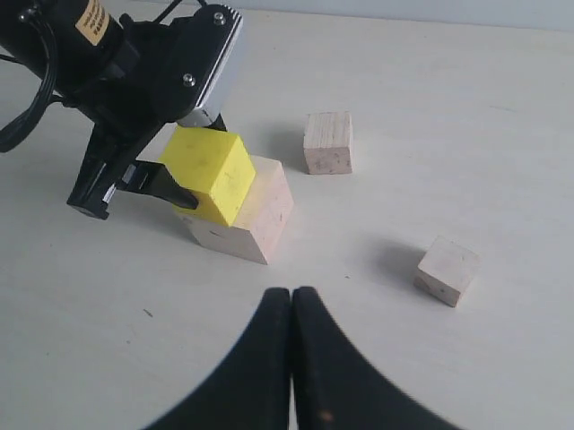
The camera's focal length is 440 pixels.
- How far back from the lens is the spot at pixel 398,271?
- approximately 426 mm
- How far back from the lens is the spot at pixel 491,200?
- approximately 449 mm
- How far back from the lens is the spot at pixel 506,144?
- approximately 480 mm
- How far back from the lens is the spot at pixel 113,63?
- approximately 265 mm
